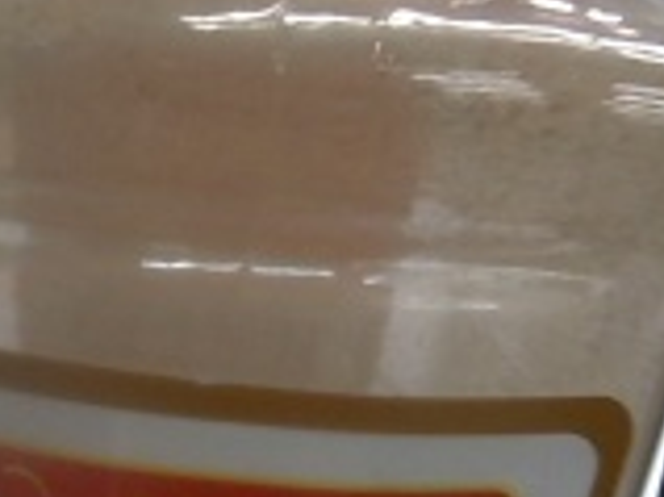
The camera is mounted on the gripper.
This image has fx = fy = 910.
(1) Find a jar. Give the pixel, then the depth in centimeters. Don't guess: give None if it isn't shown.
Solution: (x=235, y=365), 5.8 cm
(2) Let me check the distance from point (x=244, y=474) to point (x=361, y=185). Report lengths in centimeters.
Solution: 2.0
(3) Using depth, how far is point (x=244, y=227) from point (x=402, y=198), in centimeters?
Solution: 1.0
